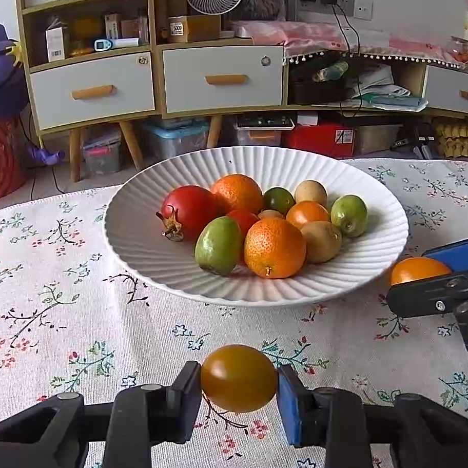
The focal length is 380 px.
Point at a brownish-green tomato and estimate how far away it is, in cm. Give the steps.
Position in the image: (239, 378)
Edges: (239, 345), (239, 412)
Span in the image = 412 - 345 = 67 px
Physical span: about 2.6 cm
Distance from the camera = focal length * physical span / span in the image = 380 * 2.6 / 67 = 14.7 cm
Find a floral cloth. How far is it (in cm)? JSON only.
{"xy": [31, 311], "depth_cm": 23.0}
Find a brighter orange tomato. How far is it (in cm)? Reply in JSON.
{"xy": [410, 269], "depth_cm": 18.1}
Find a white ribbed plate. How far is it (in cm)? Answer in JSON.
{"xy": [156, 260], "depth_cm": 22.0}
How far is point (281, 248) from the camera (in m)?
0.21
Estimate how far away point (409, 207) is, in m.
0.34
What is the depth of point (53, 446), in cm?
6.8
